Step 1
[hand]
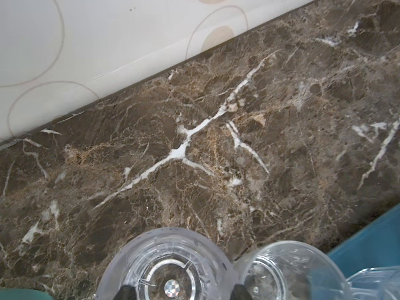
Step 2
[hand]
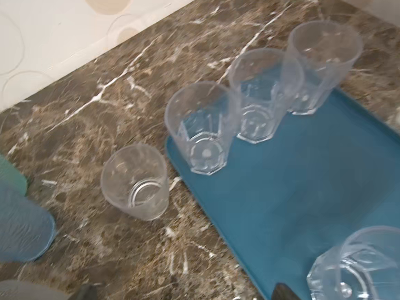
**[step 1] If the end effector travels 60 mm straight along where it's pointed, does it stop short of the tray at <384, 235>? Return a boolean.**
true

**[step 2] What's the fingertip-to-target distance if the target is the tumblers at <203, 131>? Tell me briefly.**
About 270 mm straight-line.

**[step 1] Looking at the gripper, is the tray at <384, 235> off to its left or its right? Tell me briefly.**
Right!

